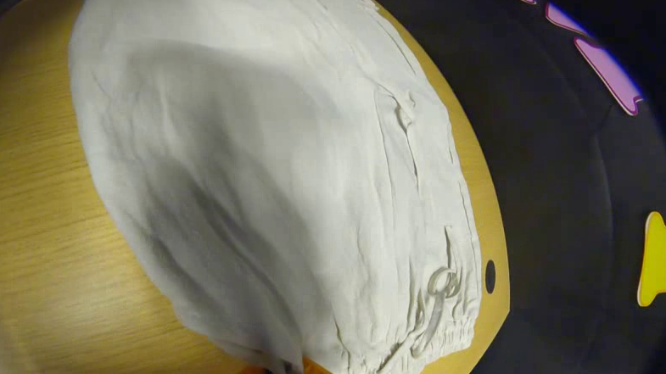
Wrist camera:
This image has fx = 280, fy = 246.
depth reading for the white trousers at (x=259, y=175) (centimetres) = 13.3
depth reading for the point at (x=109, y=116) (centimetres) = 9.2
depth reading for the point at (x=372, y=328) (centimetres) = 15.0
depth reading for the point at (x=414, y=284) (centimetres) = 19.0
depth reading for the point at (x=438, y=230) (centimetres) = 23.8
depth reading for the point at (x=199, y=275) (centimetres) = 9.9
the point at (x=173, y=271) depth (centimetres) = 9.3
